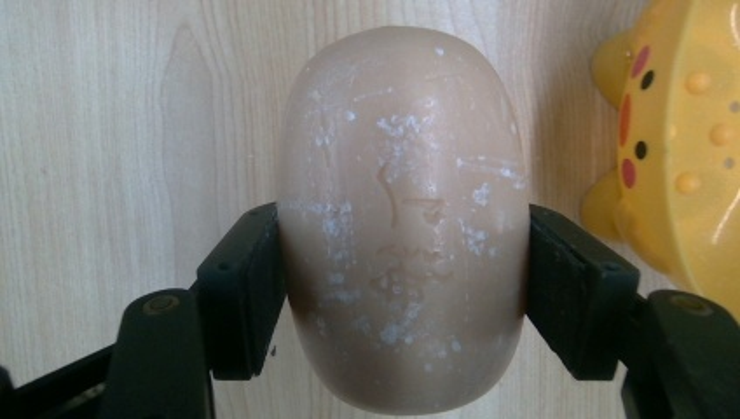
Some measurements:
Query: Now determine: the surface at x=721, y=257 or the surface at x=393, y=60, which is farther from the camera?
Result: The surface at x=721, y=257.
Query: Identify the one closer to the camera: the surface at x=330, y=351 or the surface at x=702, y=336.
Result: The surface at x=702, y=336.
Query: How far back from the lens is the surface at x=397, y=163 (inches)? Round it.
Result: 3 inches.
Query: Ranking the surface at x=583, y=84 and the surface at x=325, y=163 by distance from the camera, which comes out farther?
Result: The surface at x=583, y=84.
Query: How far is the surface at x=330, y=351 located from the surface at x=721, y=257 (inches)? Round it.
Result: 6 inches.
